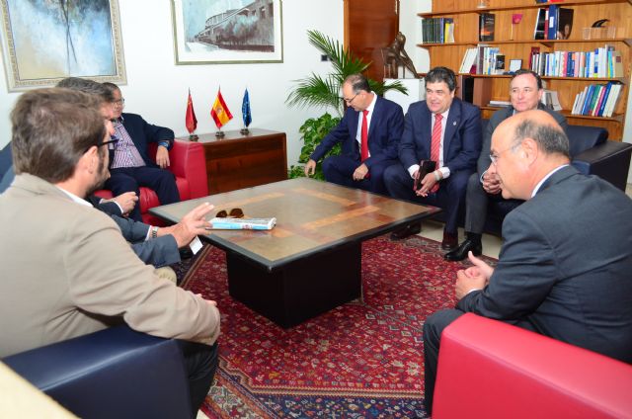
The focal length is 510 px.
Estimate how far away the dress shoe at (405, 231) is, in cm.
378.5
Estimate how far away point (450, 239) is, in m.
3.512
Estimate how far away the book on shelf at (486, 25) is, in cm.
554.7
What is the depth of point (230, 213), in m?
2.545
